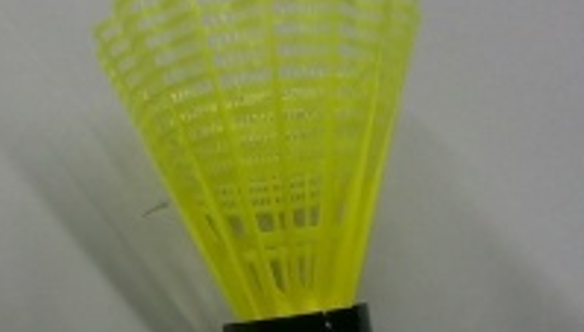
Q: camera to pixel (259, 318) distance pls
A: About 0.105 meters
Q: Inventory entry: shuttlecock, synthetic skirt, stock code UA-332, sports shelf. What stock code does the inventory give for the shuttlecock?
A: Stock code UA-332
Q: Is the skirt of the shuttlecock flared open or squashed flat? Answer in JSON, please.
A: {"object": "shuttlecock skirt", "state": "flared open"}
Q: Which has the lower depth value, pixel (7, 57) or pixel (579, 74)?
A: Pixel (7, 57)
Q: closer to camera: the shuttlecock located at (277, 186) or pixel (39, 274)?
A: The shuttlecock located at (277, 186)
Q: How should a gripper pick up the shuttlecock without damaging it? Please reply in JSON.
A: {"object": "shuttlecock", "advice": "Grip it gently near the narrow base end, and avoid squeezing the flexible mesh skirt, which could bend or crush."}
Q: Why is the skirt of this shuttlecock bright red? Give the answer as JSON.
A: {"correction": "The skirt is not red; it is bright yellow, with a slightly greenish tint."}
Q: Work out how far pixel (203, 1) is from the camera's viewpoint.
A: About 0.102 meters
